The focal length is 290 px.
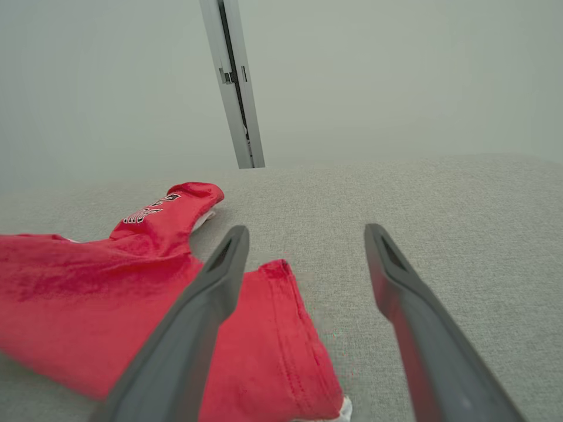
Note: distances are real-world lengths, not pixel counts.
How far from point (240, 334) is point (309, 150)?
62.9cm

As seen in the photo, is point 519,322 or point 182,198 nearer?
point 519,322

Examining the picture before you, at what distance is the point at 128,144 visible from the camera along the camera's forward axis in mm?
820

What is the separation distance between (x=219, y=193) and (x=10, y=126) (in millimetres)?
885

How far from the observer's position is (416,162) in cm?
44.2

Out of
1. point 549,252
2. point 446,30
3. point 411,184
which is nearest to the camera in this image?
point 549,252

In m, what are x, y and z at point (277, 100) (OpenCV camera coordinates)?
(-0.008, -0.273, 0.715)

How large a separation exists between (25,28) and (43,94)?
154 millimetres

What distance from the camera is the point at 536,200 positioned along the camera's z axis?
0.312m

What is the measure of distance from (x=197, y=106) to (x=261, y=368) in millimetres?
701

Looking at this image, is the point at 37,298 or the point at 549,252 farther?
the point at 549,252

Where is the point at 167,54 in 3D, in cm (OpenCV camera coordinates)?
(-26.8, -37.0, 68.7)

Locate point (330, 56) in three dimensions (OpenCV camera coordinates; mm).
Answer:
(112, -352, 650)

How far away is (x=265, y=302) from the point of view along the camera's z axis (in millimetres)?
227

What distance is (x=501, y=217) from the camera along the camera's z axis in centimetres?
29.1

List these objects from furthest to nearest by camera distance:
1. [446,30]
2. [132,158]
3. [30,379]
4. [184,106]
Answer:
[132,158], [184,106], [446,30], [30,379]

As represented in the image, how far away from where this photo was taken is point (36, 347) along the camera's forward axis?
0.175 m

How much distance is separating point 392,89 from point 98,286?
0.695 m

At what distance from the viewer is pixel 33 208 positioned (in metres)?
0.458

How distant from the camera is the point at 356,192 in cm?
36.7

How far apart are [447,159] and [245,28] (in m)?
0.513

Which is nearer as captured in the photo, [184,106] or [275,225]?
[275,225]

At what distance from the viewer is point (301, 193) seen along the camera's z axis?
380mm
